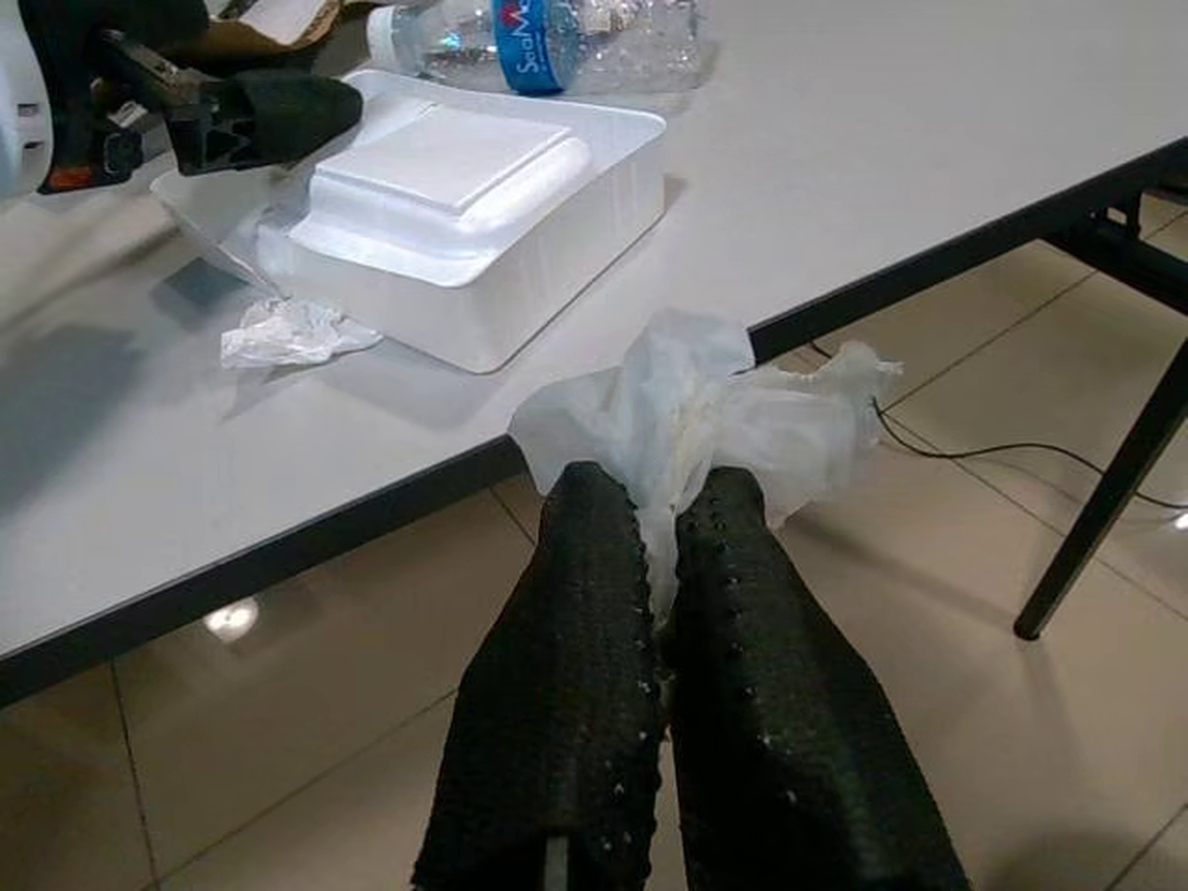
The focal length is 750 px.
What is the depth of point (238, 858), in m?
0.80
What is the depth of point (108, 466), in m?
0.21
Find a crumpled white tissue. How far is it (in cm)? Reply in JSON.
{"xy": [695, 409], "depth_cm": 8.9}
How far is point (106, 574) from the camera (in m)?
0.19
